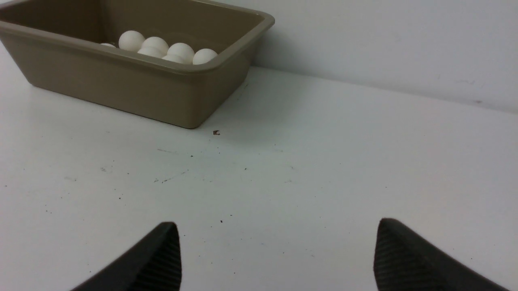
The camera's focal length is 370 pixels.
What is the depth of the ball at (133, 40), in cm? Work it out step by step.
Actual size ≈ 3.6 cm
Opposite edges: (119, 38), (142, 42)
Size in pixels = √((142 − 119)² + (42 − 38)²) = 23 px
Depth = focal length × actual size ÷ size in pixels = 370 × 3.6 ÷ 23 = 57.9 cm
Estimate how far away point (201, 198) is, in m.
0.341
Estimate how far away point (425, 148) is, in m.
0.437
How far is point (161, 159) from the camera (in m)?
0.381
